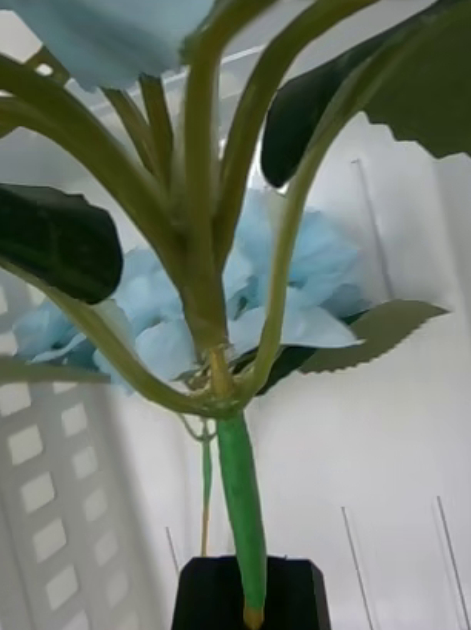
- At what distance from the camera does point [82, 438] appear?
A: 36.3 centimetres
B: 67.7 centimetres
- A
- Work out which of point [416, 176] and point [217, 496] is closer to the camera.
A: point [217, 496]
B: point [416, 176]
- B
- distance camera point [60, 510]
A: 33.8 centimetres
B: 18.5 centimetres
- A
